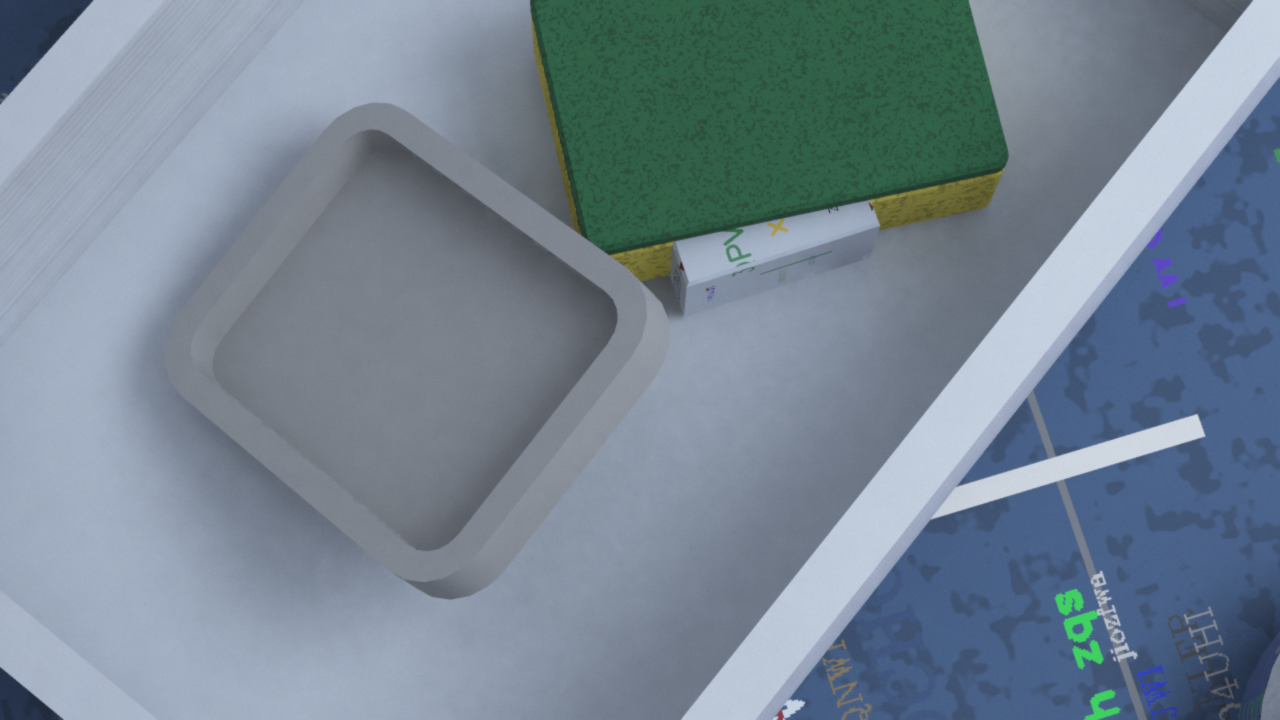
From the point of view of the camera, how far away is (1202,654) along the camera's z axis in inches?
26.63

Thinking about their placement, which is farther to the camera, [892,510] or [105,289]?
[105,289]

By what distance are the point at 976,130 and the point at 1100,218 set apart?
2.07 inches

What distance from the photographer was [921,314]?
2.268 ft

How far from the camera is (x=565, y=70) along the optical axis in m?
0.67

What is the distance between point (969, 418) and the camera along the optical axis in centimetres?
61.2

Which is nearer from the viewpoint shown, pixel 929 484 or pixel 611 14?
pixel 929 484

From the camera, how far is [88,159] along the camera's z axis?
2.151 ft

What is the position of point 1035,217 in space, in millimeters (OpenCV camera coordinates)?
(91, -33, 697)

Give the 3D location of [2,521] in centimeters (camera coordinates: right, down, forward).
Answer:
(-14.3, 3.6, 67.8)

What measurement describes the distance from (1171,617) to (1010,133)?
0.12m

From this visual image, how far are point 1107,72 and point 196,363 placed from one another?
0.22m

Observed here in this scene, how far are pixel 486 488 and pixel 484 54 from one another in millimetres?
118

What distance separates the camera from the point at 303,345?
67.3 cm

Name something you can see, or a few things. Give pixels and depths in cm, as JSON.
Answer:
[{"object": "tray", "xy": [417, 349], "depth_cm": 66.0}]

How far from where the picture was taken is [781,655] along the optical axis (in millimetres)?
600

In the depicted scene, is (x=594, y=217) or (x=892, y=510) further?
(x=594, y=217)

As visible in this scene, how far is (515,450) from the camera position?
2.102ft
